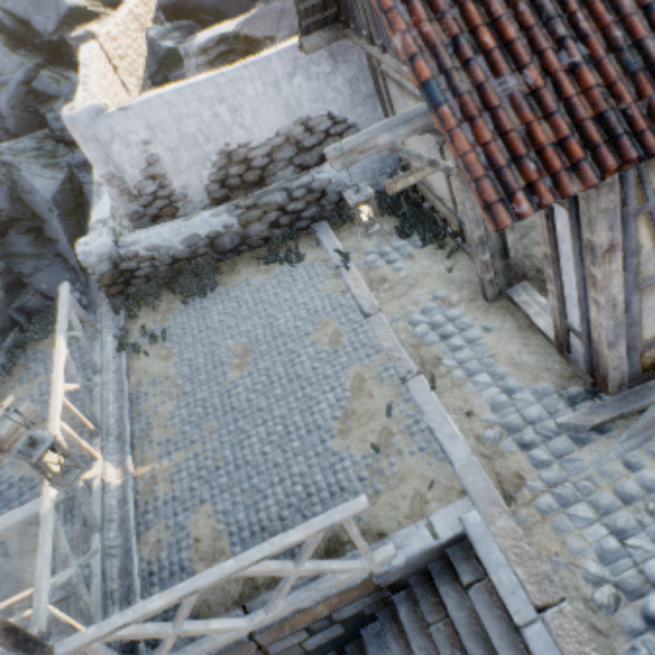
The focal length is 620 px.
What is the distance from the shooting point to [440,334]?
8.31m

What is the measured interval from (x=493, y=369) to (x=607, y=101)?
3.64 meters

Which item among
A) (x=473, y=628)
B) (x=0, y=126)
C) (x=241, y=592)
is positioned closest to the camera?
(x=473, y=628)

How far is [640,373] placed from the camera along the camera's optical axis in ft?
21.5

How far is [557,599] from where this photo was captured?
5510 millimetres

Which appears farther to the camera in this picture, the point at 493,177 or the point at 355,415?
the point at 355,415

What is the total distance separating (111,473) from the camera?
8500mm

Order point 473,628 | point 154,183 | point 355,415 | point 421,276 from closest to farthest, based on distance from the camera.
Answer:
1. point 473,628
2. point 355,415
3. point 421,276
4. point 154,183

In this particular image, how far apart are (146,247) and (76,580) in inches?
237

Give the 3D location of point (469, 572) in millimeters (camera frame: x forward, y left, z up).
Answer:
(6161, -1413, -2398)

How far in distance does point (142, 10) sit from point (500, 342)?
1550cm

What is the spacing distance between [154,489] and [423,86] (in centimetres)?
598

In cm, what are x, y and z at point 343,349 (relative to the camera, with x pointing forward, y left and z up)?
(874, -25, -30)

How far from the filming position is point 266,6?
12.8 m

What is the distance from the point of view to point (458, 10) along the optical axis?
4880mm

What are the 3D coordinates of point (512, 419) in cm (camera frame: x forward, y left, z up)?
(701, -211, -103)

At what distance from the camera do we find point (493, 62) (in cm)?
480

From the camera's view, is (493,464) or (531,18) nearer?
(531,18)

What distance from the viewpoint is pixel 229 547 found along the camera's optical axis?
7.13 m

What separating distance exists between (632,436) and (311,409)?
3811 mm

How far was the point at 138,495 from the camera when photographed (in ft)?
26.8

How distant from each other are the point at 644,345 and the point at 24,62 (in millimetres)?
17581

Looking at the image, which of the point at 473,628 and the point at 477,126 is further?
the point at 473,628
